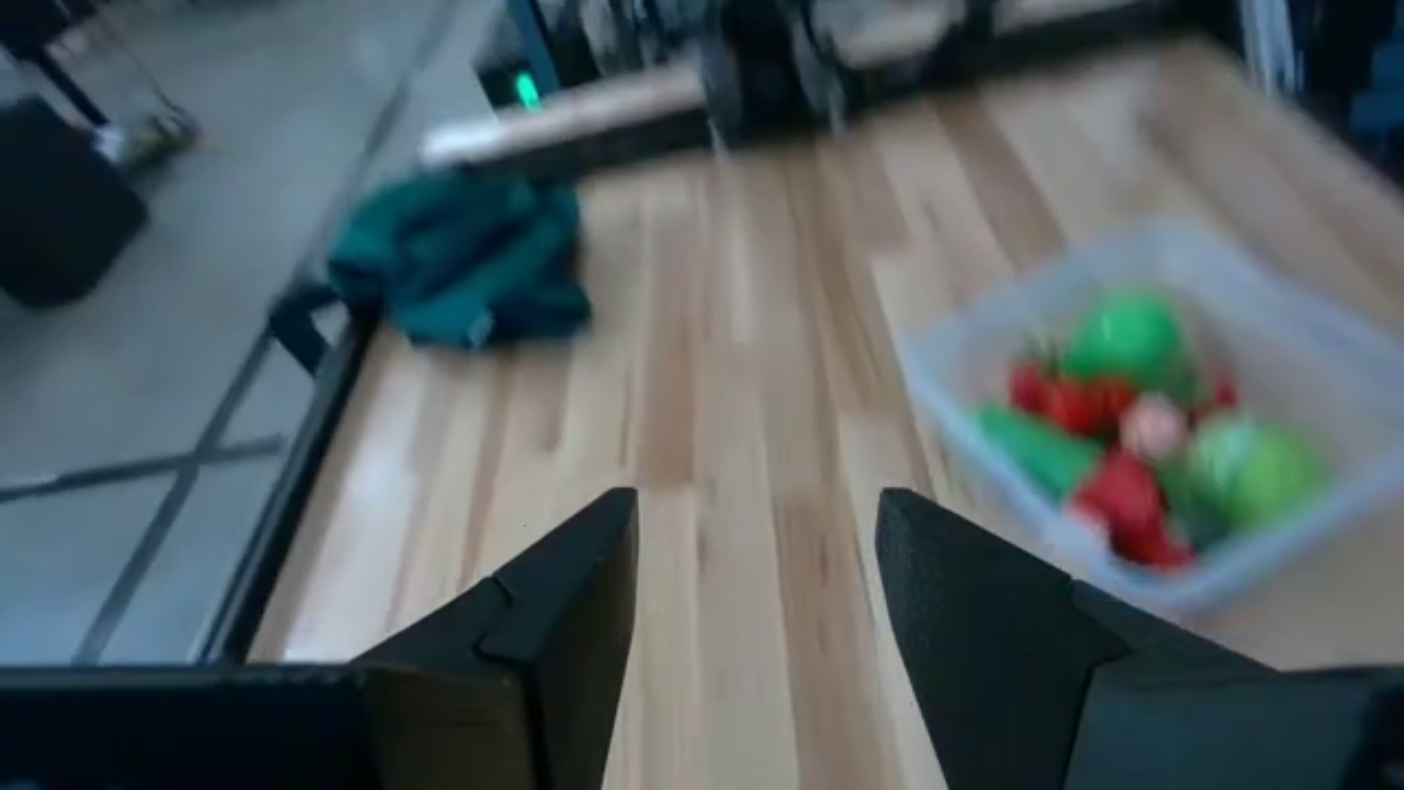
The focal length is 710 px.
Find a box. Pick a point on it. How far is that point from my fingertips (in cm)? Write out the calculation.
Where the fingertips would meet: pixel (773, 526), depth ≈ 11.0 cm
Box: pixel (1141, 418), depth ≈ 33.9 cm
Forward = object depth − fingertip depth = 33.9 − 11.0 = 22.9 cm
Right of the fingertips ≈ 19.9 cm
Down from the fingertips ≈ -1.1 cm
Straight-line distance = √(forward² + right² + down²) = √(22.9² + 19.9² + (-1.1)²) = 30.4 cm
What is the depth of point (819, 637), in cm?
34.2
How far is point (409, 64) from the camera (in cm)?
335.2
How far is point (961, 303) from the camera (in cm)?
45.4
